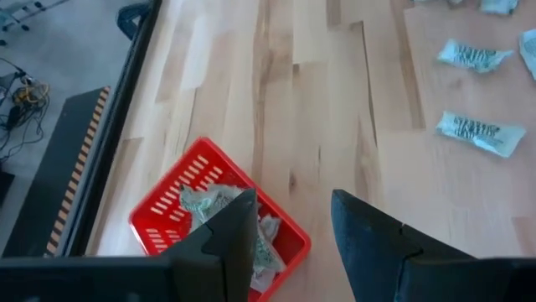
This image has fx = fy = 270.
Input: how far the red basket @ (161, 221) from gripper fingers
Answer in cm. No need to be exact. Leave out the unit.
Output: 22
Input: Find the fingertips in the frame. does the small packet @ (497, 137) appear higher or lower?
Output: higher
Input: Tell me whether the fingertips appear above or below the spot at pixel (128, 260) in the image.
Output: above
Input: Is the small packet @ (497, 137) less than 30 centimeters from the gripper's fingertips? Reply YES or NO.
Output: YES
